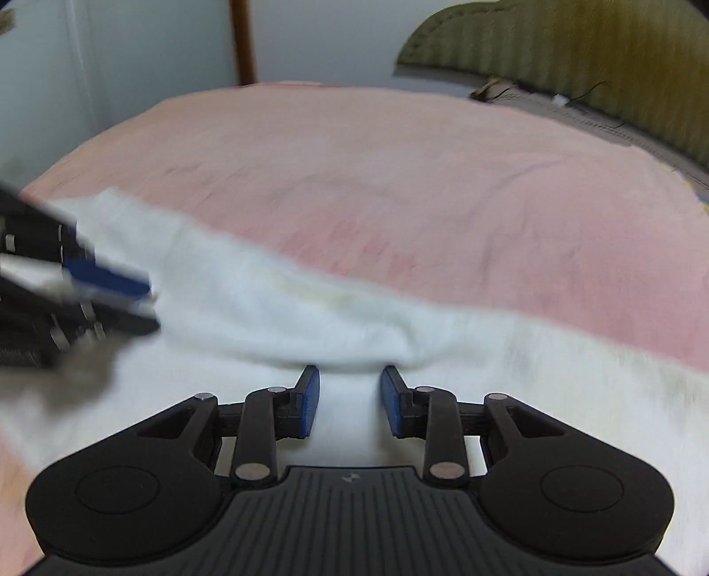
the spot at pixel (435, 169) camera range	0.351 meters
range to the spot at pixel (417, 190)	0.319 meters
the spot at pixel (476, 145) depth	0.401 meters
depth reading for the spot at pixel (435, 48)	1.027 meters
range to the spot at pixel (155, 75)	0.902 meters
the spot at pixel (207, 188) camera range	0.344 meters
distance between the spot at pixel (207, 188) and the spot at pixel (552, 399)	0.385 meters
